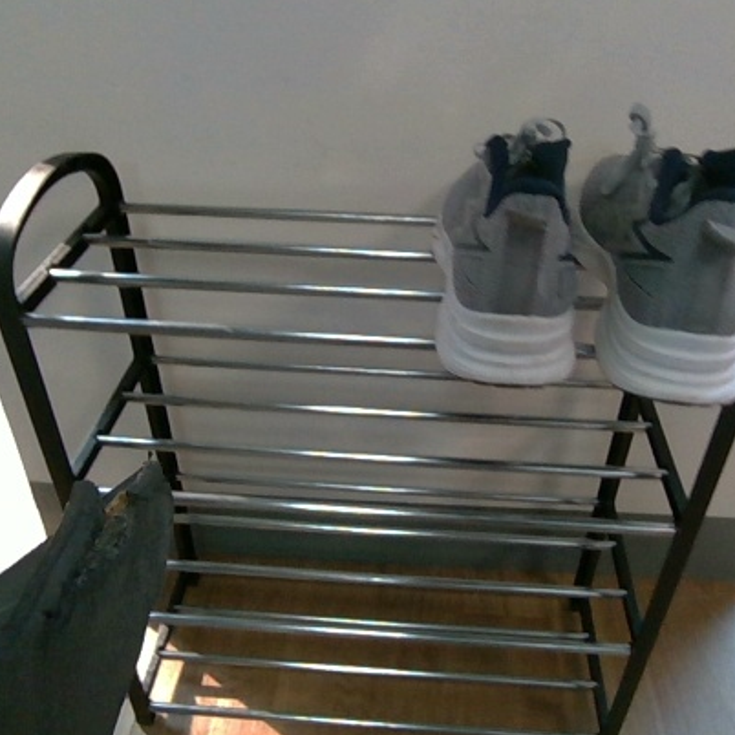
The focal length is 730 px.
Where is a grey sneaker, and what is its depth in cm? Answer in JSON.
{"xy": [500, 234], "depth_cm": 36.9}
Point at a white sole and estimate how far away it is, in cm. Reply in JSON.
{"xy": [489, 348], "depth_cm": 37.9}
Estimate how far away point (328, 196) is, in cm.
56.0
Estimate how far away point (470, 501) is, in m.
0.805
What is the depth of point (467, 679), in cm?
74.8
